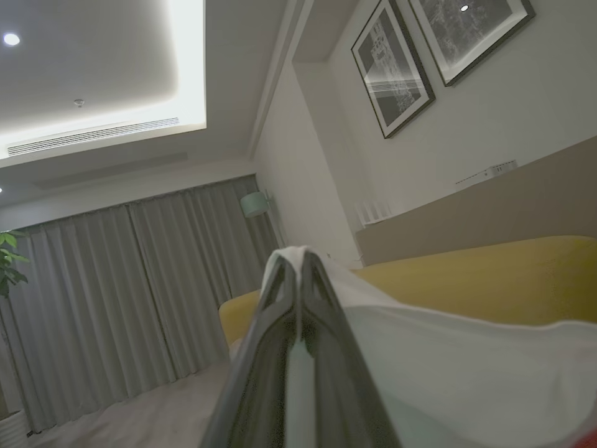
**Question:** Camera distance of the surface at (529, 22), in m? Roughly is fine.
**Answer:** It's 1.05 m away.

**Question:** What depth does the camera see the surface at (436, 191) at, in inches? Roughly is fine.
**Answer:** I'd estimate 64 in.

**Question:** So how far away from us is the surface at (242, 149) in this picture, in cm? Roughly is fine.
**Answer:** Approximately 372 cm.

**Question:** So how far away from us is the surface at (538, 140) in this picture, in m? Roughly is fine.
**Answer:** About 1.12 m.

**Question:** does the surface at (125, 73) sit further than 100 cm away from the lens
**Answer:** yes

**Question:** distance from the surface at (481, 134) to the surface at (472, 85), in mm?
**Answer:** Around 212 mm.

